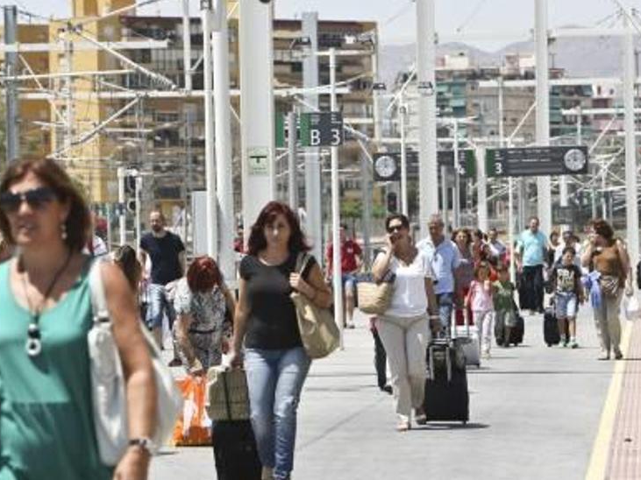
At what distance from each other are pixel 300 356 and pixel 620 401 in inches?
356

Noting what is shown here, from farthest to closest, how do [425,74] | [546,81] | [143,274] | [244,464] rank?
[546,81], [425,74], [143,274], [244,464]

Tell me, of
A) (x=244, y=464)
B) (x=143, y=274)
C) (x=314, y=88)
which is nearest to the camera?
(x=244, y=464)

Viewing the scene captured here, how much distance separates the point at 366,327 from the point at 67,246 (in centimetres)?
3250

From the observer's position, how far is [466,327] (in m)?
27.2

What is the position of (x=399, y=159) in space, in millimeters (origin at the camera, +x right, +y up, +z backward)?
(1992, 2025, -65060)

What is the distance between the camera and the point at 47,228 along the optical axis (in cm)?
718

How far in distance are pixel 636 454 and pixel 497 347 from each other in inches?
653

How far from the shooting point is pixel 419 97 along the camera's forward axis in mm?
35030

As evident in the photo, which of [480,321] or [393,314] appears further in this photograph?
[480,321]

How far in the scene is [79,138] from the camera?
61.2 m

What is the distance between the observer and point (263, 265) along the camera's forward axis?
1385cm

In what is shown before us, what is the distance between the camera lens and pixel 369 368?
27.8 m

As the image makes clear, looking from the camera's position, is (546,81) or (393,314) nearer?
(393,314)

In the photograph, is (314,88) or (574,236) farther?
(314,88)

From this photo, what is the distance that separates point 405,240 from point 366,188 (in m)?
38.9

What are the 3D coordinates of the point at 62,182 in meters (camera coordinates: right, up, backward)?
(-0.72, 0.16, -7.24)

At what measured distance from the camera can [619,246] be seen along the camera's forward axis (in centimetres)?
2912

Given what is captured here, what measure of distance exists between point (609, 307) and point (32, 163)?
21.9 meters

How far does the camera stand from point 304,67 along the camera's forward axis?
149 feet

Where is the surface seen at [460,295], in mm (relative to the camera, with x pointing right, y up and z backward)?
(1427, -566, -26217)

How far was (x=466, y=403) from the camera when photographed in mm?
19530

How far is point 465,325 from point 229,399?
46.5 feet
